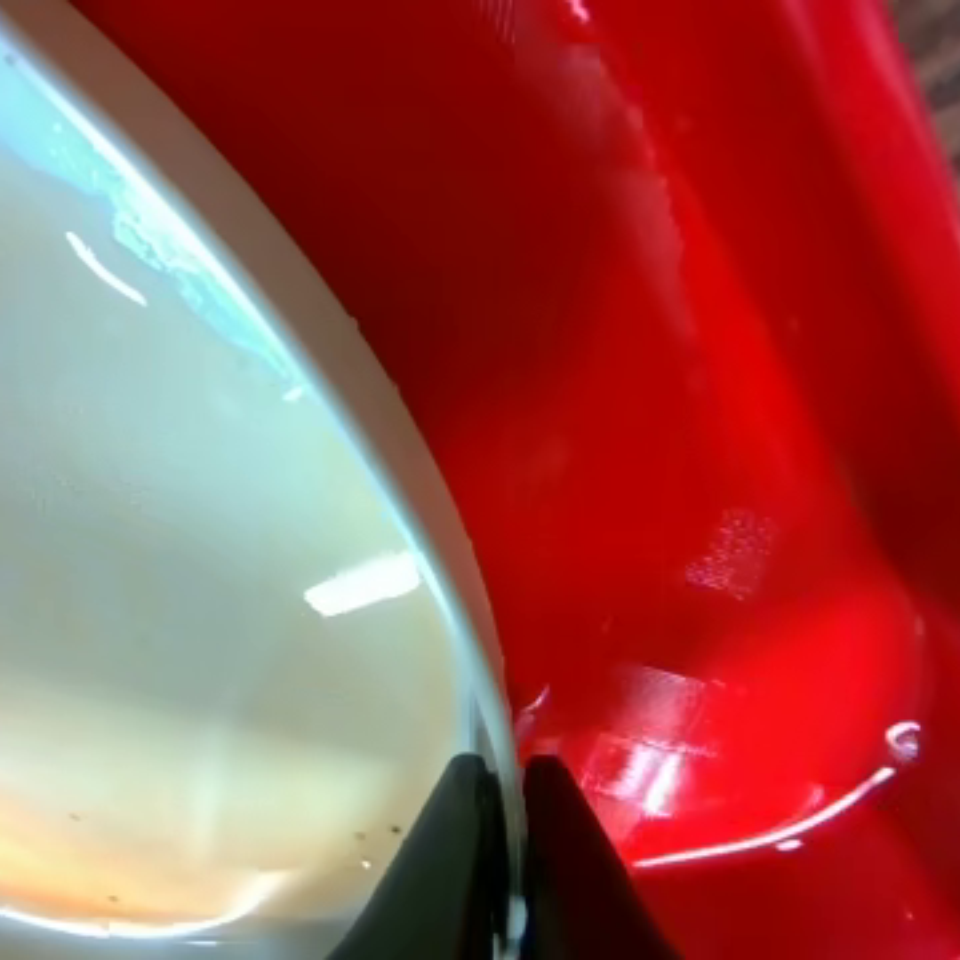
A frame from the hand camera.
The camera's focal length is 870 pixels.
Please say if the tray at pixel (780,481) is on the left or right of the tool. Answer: Right
